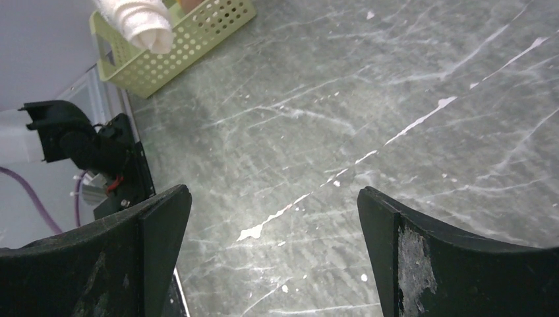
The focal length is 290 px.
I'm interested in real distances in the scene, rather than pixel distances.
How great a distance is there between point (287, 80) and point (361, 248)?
263 mm

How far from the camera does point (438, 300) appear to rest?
0.234ft

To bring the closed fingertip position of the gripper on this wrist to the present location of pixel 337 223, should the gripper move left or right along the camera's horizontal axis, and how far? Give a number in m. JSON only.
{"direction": "right", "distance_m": 0.069}

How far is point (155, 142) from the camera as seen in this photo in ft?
1.648

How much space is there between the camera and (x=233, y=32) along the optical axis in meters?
0.517

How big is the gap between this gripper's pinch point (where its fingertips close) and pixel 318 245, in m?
0.220

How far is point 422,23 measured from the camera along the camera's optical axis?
389 millimetres

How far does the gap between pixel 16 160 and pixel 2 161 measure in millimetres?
13

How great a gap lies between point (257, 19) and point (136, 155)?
32.2cm

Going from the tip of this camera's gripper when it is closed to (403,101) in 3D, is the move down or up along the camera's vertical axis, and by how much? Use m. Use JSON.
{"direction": "up", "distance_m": 0.090}

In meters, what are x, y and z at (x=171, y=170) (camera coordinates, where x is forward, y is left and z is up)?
(0.468, 0.186, -0.022)

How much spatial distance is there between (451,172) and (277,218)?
0.701 ft

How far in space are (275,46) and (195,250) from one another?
0.341m

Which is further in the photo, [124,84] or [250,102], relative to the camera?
[124,84]

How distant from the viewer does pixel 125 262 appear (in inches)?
3.51

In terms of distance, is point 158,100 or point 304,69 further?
point 158,100

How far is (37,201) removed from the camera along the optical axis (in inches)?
22.15

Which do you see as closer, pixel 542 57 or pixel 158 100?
pixel 542 57

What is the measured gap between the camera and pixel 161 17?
327 mm

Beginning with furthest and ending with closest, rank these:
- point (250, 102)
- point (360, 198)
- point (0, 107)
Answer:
point (0, 107)
point (250, 102)
point (360, 198)

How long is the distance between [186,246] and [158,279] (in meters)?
0.323

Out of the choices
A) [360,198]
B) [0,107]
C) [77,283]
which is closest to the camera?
[77,283]

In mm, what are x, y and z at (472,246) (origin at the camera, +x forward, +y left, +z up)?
(67, -44, -21)

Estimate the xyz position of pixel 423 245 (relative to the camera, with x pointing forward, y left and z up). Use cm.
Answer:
(7.8, -3.8, -2.4)

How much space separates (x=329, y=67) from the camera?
42.0cm

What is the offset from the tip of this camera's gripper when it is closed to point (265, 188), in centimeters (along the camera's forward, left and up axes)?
(24.6, 2.1, -2.4)

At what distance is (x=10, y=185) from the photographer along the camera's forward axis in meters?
0.621
